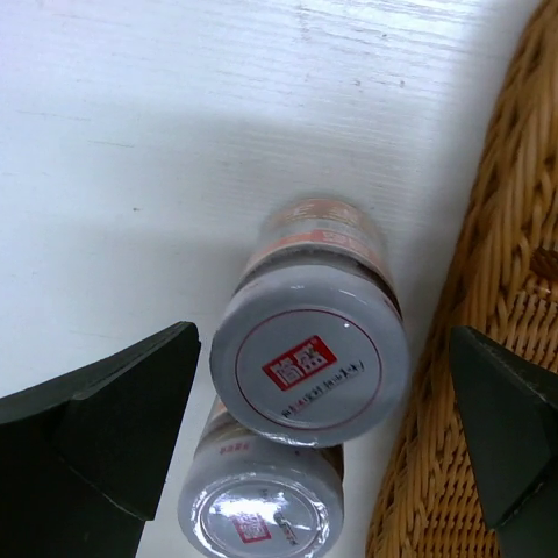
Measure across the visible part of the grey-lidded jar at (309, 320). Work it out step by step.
True span ~ 5.5 cm
Edge pixels: (238, 289), (408, 365)
Span in pixels = sqrt((408 - 238)**2 + (365 - 289)**2) = 186 px
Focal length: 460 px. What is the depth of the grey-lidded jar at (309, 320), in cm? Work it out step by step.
Distance = focal length * true span / span in pixels = 460 * 5.5 / 186 = 13.6 cm
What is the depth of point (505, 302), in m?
0.168
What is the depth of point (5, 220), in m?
0.215
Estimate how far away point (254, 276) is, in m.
0.140
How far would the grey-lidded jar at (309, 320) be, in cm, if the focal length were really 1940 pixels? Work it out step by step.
Distance = focal length * true span / span in pixels = 1940 * 5.5 / 186 = 57.4 cm
